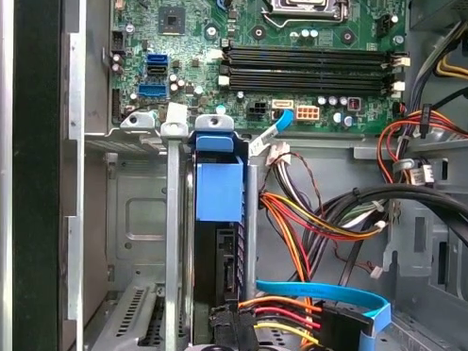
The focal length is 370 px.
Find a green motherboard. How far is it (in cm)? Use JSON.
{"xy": [186, 8], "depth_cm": 31.2}
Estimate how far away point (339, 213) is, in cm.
28.0
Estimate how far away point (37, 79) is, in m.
0.152
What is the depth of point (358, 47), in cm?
31.8
